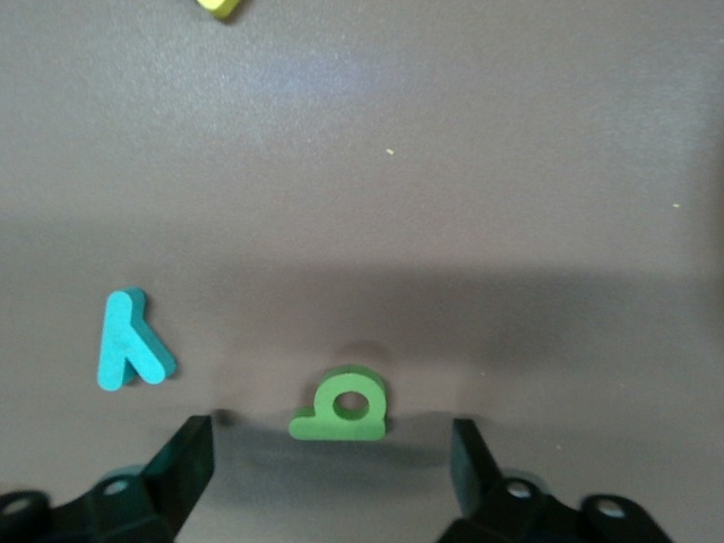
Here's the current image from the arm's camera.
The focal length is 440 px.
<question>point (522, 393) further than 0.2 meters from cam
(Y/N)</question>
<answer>N</answer>
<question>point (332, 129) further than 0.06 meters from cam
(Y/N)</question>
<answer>Y</answer>
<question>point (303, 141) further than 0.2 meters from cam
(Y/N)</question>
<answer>N</answer>
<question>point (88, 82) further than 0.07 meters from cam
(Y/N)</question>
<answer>Y</answer>
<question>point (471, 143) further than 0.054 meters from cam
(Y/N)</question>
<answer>Y</answer>
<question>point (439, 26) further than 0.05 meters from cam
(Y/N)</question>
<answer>Y</answer>
